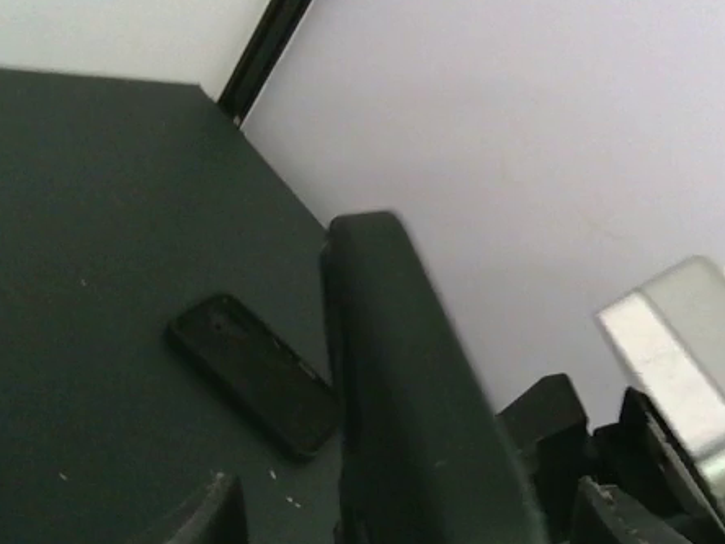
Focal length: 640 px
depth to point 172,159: 648 millimeters
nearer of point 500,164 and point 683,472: point 683,472
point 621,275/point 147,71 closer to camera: point 621,275
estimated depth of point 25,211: 498 millimeters
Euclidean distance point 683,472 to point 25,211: 488 millimeters
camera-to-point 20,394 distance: 394 millimeters
